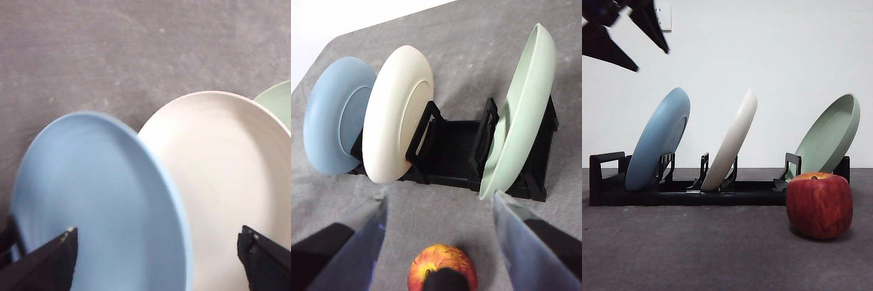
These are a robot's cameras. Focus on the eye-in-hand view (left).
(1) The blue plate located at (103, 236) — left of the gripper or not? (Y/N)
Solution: Y.
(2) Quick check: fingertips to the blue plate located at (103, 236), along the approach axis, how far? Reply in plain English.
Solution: For the fingertips to be even with the blue plate located at (103, 236), the arm must advance 9.2 cm.
